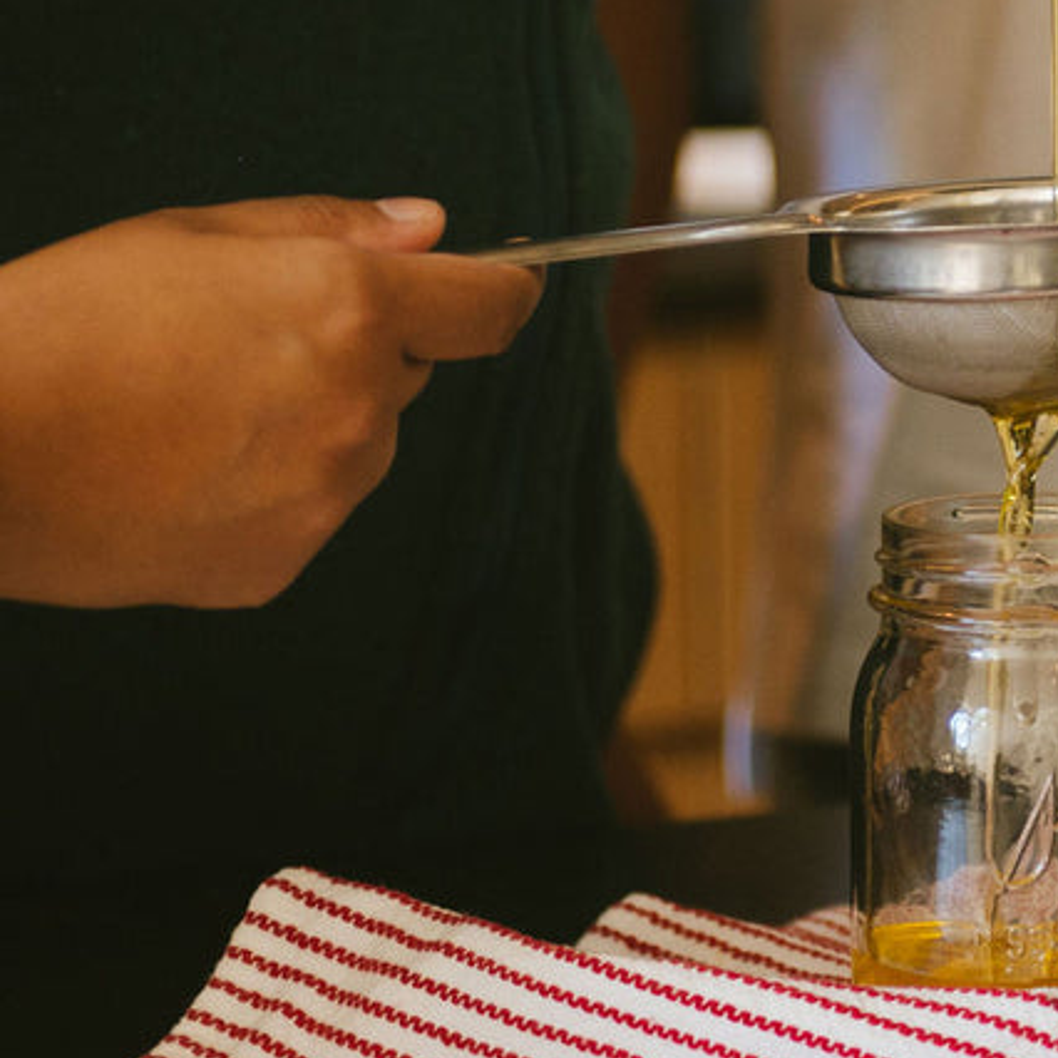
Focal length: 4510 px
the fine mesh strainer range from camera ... 36.3 inches
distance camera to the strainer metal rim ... 36.2 inches
